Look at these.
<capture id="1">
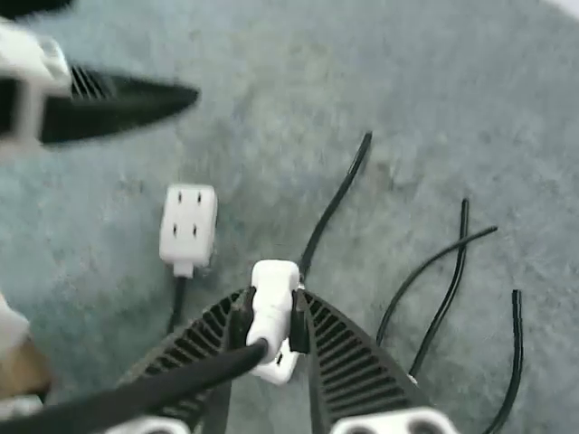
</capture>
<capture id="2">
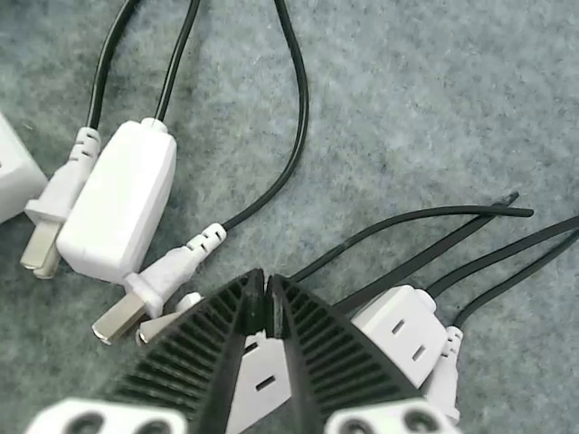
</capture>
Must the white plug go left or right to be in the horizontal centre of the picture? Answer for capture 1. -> Right
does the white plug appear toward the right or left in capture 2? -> Left
